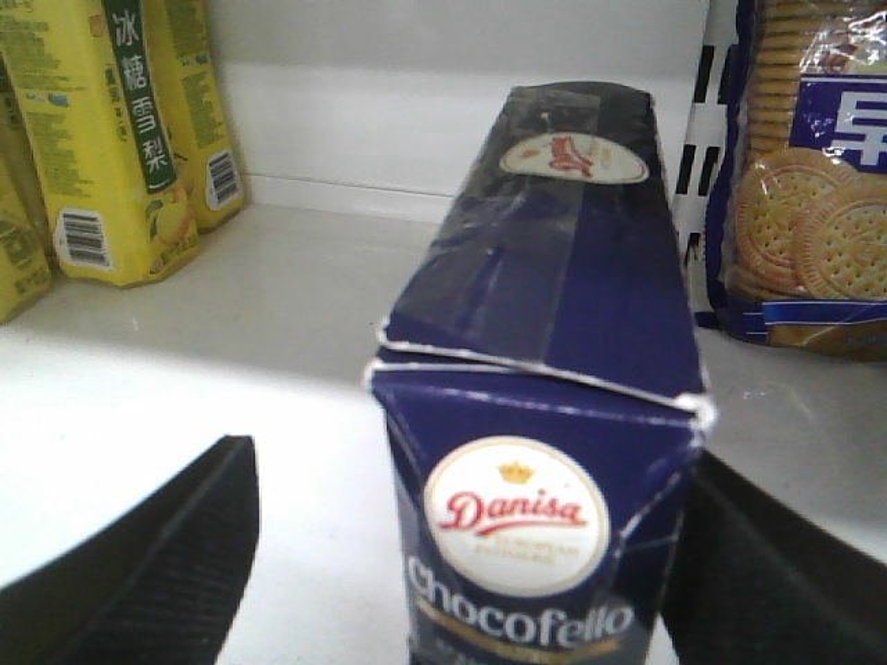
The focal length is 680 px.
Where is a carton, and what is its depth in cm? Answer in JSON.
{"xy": [534, 374], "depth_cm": 8.3}
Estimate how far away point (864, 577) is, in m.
0.073
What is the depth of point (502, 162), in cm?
14.3
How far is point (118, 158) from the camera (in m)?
0.318
